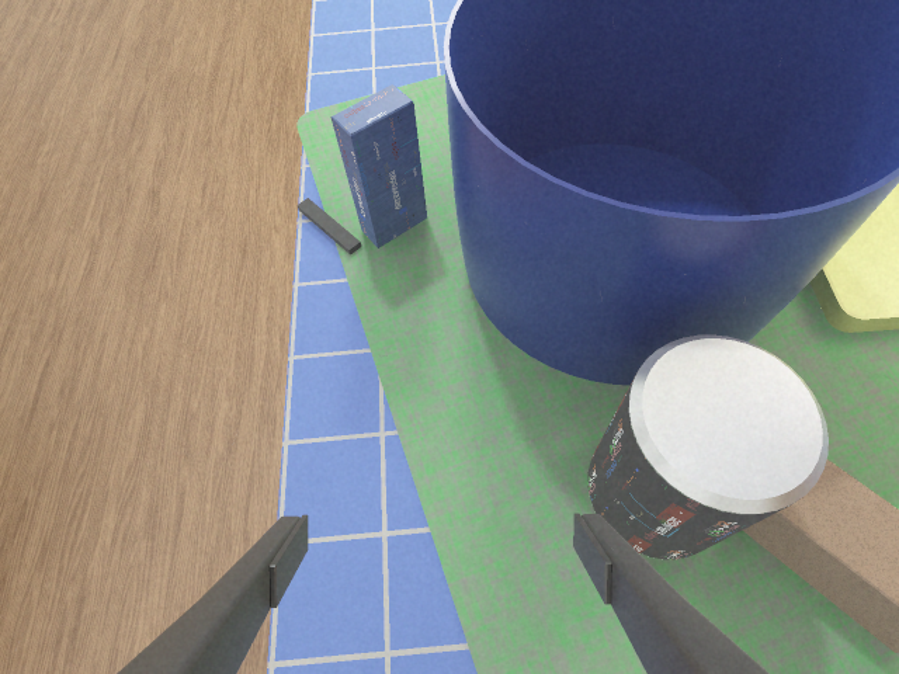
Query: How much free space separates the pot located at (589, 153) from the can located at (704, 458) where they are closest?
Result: about 2.0 cm
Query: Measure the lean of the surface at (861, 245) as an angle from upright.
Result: about 90°
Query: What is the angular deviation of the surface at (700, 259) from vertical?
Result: about 0°
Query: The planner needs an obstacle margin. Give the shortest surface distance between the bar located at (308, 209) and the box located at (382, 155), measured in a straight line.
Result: about 0.8 cm
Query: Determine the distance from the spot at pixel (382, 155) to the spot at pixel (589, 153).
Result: about 17.8 cm
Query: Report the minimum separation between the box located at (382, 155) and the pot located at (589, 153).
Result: about 2.5 cm
